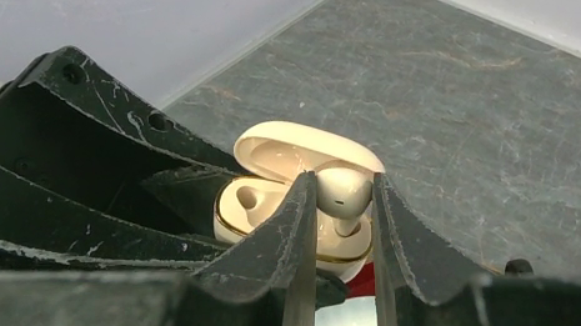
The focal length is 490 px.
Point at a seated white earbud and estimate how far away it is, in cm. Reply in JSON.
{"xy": [345, 189], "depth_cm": 14.6}
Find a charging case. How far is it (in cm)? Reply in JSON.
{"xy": [275, 149], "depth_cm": 16.3}
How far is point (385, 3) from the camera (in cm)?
84.8
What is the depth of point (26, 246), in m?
0.14
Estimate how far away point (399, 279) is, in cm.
7.4
